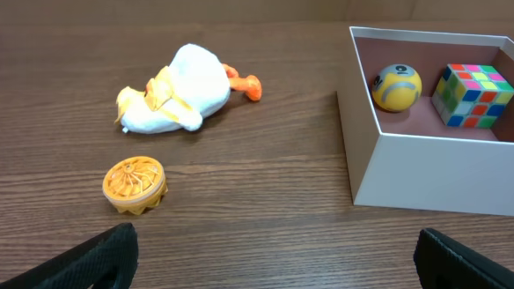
**If a detector's box for the colourful puzzle cube at (473,94) landed squarely on the duck, is the box displaced to the left or right of where it belongs?
Options: left | right**
left

**Which side of the colourful puzzle cube at (473,94), right or left in the camera view, faces away from the duck?
Options: right | left**
right

**If you guide a person facing the camera toward the round toy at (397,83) by clock directions, with 12 straight ahead, is it closer to 3 o'clock or 9 o'clock?
Options: 3 o'clock | 9 o'clock**
9 o'clock

